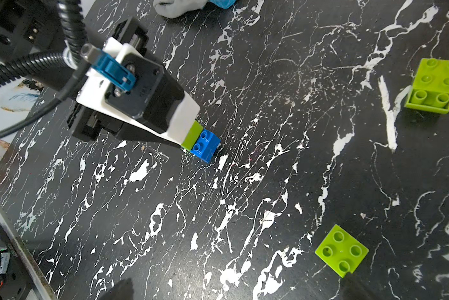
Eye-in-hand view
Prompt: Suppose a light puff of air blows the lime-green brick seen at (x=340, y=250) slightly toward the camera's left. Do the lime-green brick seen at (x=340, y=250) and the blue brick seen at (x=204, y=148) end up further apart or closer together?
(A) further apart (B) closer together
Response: B

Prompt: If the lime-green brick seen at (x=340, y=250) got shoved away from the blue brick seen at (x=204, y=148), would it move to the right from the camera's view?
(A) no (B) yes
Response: B

